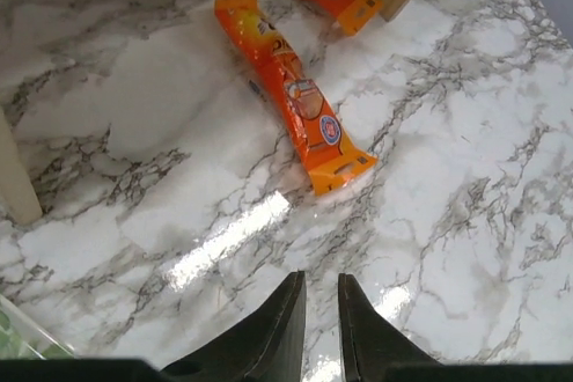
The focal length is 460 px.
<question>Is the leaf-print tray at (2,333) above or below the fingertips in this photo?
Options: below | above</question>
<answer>below</answer>
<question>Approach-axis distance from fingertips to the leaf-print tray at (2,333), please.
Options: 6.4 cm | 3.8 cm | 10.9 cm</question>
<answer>3.8 cm</answer>
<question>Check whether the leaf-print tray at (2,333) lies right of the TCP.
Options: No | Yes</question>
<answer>No</answer>
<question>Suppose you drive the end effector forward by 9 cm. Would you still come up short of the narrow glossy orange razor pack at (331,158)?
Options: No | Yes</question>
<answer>Yes</answer>
